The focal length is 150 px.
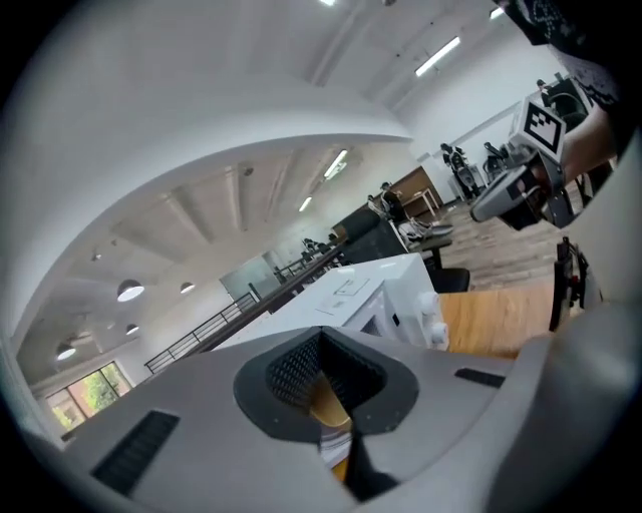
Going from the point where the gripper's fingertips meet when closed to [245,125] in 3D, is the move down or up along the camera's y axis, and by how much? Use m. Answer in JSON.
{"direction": "up", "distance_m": 1.255}

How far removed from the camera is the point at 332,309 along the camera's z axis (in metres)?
0.228

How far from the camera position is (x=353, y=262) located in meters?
1.077

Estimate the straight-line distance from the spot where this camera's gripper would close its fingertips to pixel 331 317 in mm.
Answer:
103

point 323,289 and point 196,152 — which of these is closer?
point 323,289

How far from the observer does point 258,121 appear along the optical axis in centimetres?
113.4

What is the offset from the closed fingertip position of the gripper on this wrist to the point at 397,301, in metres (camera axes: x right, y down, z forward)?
(0.112, 0.018, 0.106)

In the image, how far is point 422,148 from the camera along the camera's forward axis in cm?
316.8

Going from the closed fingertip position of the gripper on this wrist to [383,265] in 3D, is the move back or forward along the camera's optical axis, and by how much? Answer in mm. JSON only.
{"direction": "forward", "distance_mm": 160}

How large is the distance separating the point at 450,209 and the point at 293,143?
3.797 m

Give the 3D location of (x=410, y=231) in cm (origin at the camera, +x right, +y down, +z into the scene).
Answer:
(173.2, -44.5, 263.5)

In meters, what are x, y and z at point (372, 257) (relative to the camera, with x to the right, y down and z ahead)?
(0.398, 0.014, 1.114)

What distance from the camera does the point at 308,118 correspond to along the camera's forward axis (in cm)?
144.5

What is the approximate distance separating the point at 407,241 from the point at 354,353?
3.154 m

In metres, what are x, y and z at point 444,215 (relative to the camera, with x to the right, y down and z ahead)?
(2.922, -0.922, 2.913)

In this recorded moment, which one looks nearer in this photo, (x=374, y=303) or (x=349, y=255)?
(x=374, y=303)

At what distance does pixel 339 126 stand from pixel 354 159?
3298mm

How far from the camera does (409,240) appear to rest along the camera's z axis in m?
2.700

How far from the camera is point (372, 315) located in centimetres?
20.1

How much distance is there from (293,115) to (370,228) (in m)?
1.562

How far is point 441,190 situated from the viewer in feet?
11.015

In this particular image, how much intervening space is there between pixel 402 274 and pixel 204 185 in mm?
4020

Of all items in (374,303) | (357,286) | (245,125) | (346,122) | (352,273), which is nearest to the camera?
(374,303)

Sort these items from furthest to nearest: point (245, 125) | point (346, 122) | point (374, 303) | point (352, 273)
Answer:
point (346, 122)
point (245, 125)
point (352, 273)
point (374, 303)

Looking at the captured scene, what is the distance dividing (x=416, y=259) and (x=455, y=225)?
3.104 meters

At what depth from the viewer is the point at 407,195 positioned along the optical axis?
4068mm

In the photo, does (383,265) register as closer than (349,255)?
Yes
